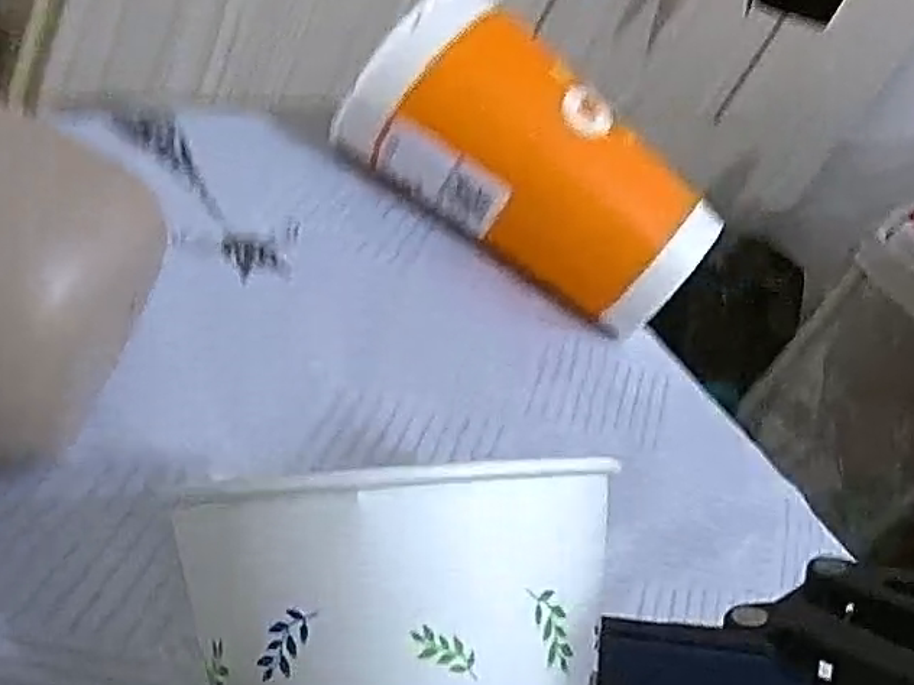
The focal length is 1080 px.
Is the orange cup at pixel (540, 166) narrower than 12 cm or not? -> yes
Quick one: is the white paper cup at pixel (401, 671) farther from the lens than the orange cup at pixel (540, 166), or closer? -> closer
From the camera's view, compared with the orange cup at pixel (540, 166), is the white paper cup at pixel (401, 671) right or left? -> left
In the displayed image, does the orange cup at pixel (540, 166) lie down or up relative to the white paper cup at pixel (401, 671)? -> up
